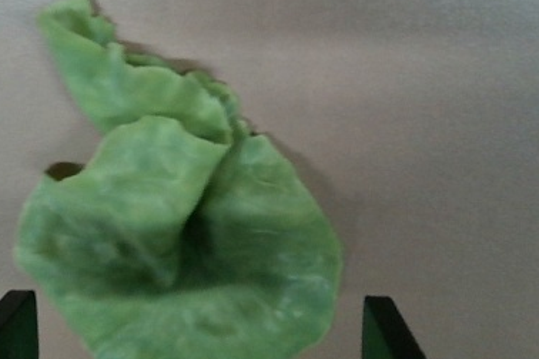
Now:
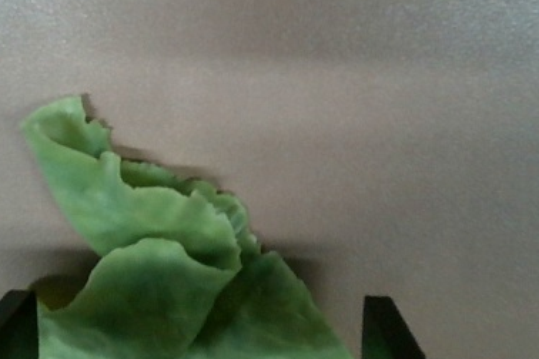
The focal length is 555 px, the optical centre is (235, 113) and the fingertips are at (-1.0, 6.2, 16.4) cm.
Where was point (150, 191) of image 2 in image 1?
[150, 70]
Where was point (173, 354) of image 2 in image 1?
[173, 222]
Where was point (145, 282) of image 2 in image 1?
[146, 155]
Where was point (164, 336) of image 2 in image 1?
[165, 206]
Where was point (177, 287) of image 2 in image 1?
[175, 159]
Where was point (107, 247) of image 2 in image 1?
[113, 126]
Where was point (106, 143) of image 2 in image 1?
[110, 36]
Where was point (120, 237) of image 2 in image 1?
[124, 118]
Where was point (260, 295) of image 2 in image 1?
[250, 172]
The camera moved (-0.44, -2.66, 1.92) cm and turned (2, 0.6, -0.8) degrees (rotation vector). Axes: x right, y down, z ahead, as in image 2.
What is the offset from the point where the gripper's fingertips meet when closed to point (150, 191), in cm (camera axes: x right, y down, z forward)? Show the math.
In image 1: (150, 70)
Lens distortion: small
Corrected for the turn = (150, 70) rotated by (-2, -0.6, 0.8) degrees = (145, 88)
Parallax in y = 88 - 191 = -103 px
Pixels from centre = 88 - 113 = -25 px
Depth = (focal length * move down - pixels from centre * move ahead) / parallax = (555 * (-2.66) - (-25) * 1.92) / (-103) = (-1476.3 - (-48)) / (-103) = -1428.3 / (-103) = 13.9 cm
Right of the camera = (x - centre x) * depth / focal length = (150 - 235) * 13.9 / 555 = -2.1 cm
Down from the camera = (y - centre y) * depth / focal length = (191 - 113) * 13.9 / 555 = 2.0 cm
From the fingertips = (right, down, depth) - fingertips = (-2.1, 2.0, 13.9) - (-1.0, 6.2, 16.4) = (-1.1, -4.2, -2.5) cm
Between the fingers? no
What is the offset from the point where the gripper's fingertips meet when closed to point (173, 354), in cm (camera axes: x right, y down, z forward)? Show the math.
In image 1: (173, 222)
Lens distortion: small
Corrected for the turn = (173, 222) rotated by (-2, -0.6, 0.8) degrees = (165, 241)
Parallax in y = 241 - 354 = -113 px
Pixels from centre = 241 - 113 = 128 px
Depth = (focal length * move down - pixels from centre * move ahead) / parallax = (555 * (-2.66) - 128 * 1.92) / (-113) = (-1476.3 - 245.76) / (-113) = -1722.06 / (-113) = 15.2 cm
Right of the camera = (x - centre x) * depth / focal length = (173 - 235) * 15.2 / 555 = -1.7 cm
Down from the camera = (y - centre y) * depth / focal length = (354 - 113) * 15.2 / 555 = 6.6 cm
From the fingertips = (right, down, depth) - fingertips = (-1.7, 6.6, 15.2) - (-1.0, 6.2, 16.4) = (-0.7, 0.4, -1.2) cm
Between the fingers? yes
